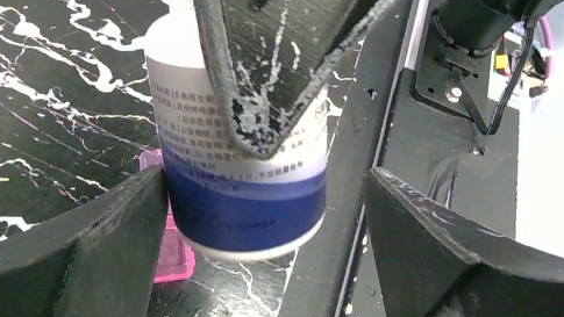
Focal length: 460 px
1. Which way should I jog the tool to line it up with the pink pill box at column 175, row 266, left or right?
Left
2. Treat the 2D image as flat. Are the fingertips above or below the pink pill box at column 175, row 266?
Above
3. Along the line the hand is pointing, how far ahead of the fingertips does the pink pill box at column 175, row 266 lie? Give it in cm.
2.9 centimetres
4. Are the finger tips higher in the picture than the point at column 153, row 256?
Yes
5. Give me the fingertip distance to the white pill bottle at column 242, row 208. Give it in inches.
1.2 inches
